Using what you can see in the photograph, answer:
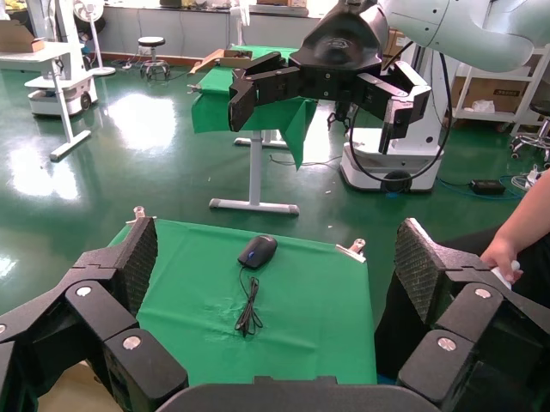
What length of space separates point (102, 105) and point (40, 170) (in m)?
1.558

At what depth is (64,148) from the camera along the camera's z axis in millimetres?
2983

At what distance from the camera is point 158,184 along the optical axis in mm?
2685

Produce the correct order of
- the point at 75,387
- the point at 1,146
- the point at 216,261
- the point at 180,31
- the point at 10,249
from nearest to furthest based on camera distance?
the point at 75,387, the point at 216,261, the point at 10,249, the point at 1,146, the point at 180,31

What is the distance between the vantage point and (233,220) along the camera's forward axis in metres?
2.292

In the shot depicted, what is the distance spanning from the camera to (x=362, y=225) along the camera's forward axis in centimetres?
232.8

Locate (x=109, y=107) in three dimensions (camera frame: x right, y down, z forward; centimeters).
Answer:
(-180.7, -107.4, 398.1)

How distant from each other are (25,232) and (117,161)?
3.233 ft

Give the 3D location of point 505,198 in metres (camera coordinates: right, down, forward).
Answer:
(1.633, -0.051, 2.734)

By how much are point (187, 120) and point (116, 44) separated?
2859 millimetres

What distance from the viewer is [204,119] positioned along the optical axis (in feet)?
6.215

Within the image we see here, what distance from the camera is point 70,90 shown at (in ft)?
12.045

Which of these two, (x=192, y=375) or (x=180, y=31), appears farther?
(x=180, y=31)

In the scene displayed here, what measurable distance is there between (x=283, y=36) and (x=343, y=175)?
10.551ft

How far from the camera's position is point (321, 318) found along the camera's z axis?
716mm

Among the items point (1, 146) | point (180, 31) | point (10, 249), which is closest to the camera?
point (10, 249)

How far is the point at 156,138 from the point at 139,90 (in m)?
1.591

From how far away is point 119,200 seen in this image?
246.8 cm

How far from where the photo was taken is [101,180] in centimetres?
266.8

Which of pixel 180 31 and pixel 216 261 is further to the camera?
pixel 180 31

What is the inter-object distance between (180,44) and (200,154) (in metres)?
3.227

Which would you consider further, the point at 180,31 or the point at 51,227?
the point at 180,31

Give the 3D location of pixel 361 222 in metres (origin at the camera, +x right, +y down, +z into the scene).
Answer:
(0.531, 0.105, 2.352)
